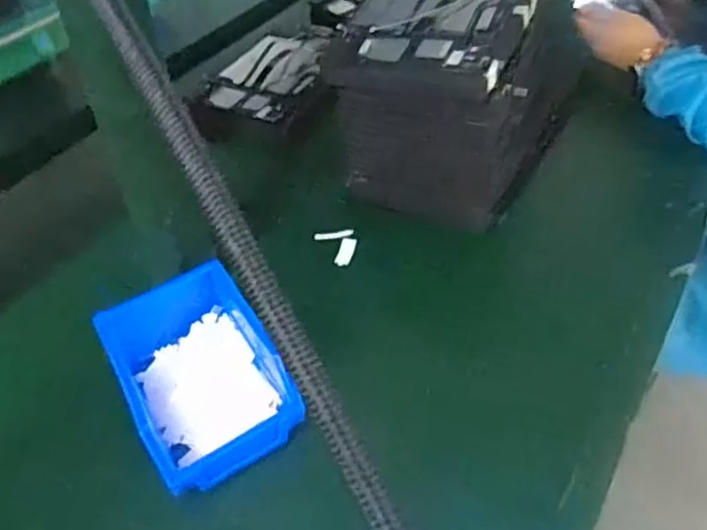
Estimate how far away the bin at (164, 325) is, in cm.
50.8
